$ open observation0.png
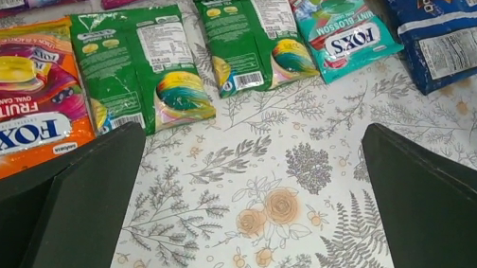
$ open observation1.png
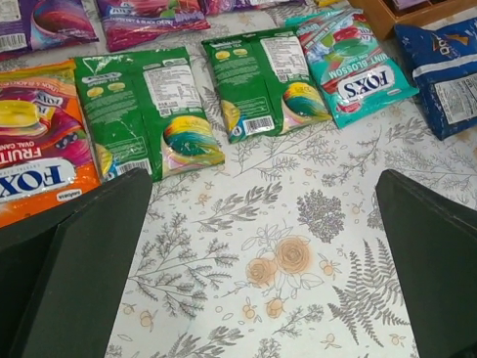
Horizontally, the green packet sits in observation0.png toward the left.
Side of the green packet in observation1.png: left.
